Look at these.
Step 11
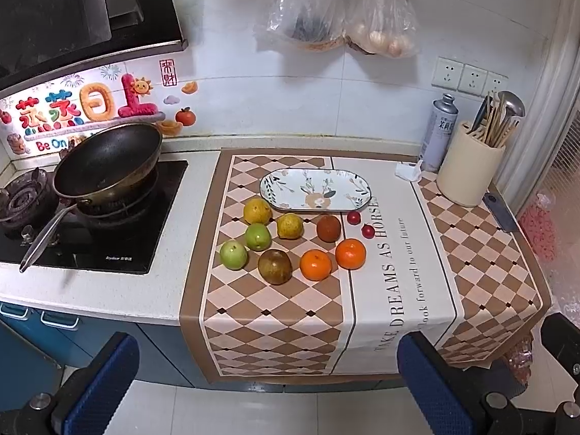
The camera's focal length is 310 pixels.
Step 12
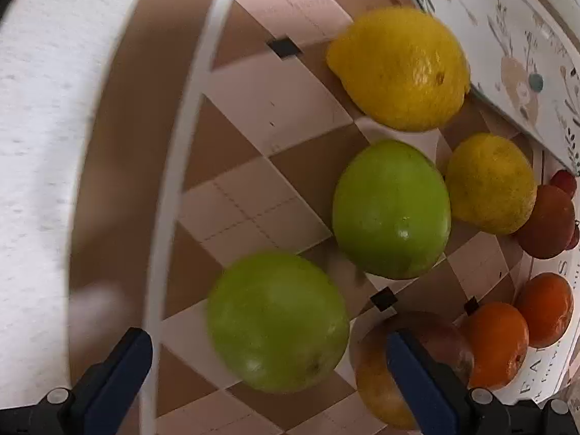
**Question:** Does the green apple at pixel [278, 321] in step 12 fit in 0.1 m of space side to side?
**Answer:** yes

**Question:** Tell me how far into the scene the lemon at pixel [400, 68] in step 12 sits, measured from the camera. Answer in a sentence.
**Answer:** The lemon at pixel [400, 68] in step 12 is at a depth of 0.118 m.

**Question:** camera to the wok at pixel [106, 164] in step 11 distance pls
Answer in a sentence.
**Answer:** The distance from the camera to the wok at pixel [106, 164] in step 11 comes out to 0.781 m.

